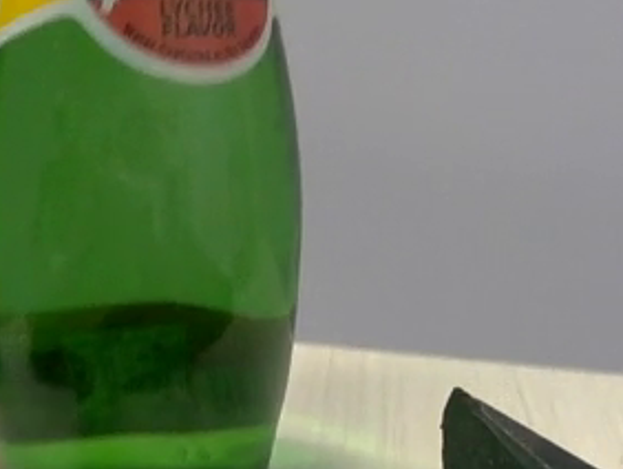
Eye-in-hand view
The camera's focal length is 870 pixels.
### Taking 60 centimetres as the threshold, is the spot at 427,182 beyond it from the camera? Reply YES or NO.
NO

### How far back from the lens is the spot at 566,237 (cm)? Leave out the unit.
39.0

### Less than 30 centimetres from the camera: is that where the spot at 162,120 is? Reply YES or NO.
YES

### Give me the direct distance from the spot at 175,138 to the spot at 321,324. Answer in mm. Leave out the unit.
284

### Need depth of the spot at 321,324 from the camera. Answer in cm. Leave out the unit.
42.2

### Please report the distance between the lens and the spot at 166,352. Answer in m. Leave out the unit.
0.156

